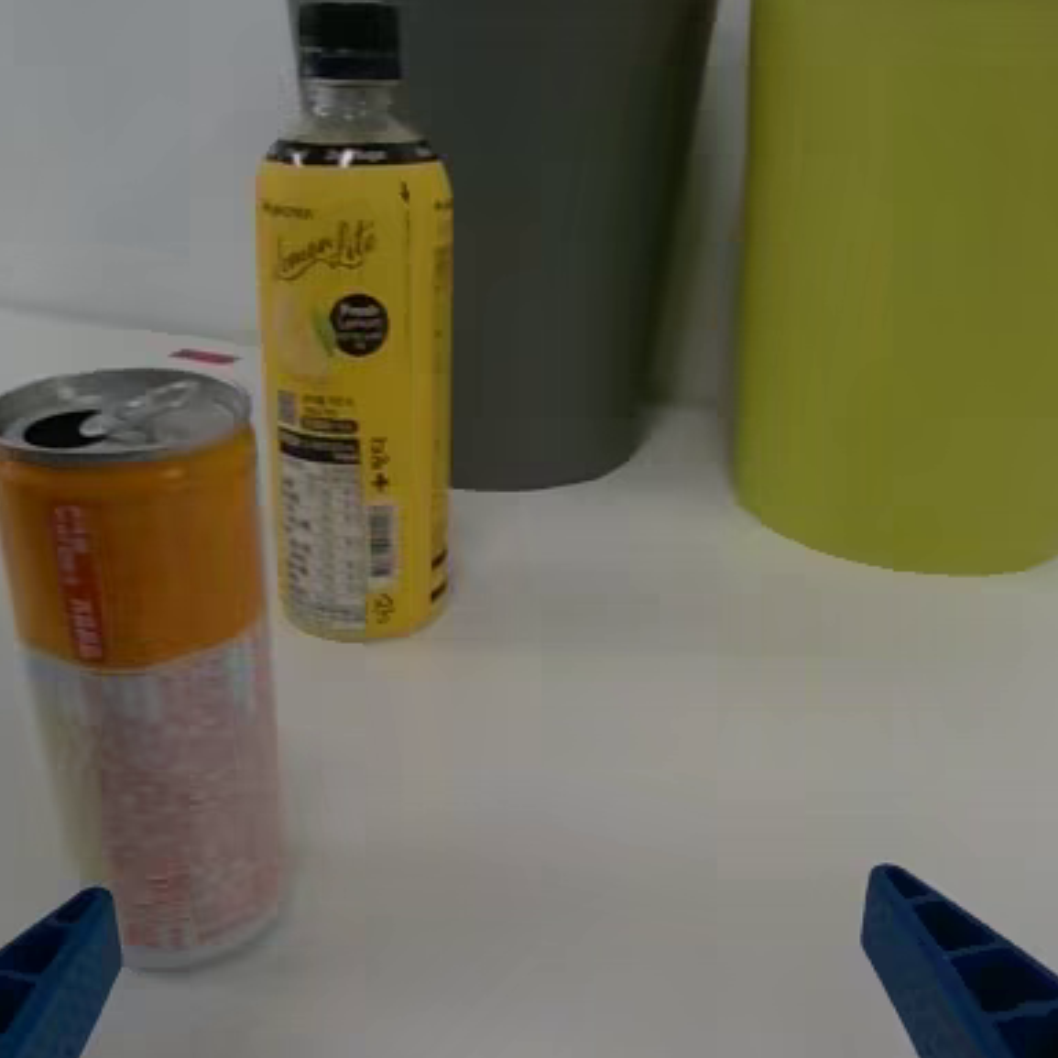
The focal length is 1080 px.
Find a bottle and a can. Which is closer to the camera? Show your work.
Bottle: at (355, 350), depth ≈ 33.9 cm
Can: at (136, 649), depth ≈ 21.1 cm
Compare the depths: 21.1 < 33.9
Closer: can
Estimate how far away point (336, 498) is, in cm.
36.3
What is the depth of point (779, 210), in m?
0.430
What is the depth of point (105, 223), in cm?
73.8
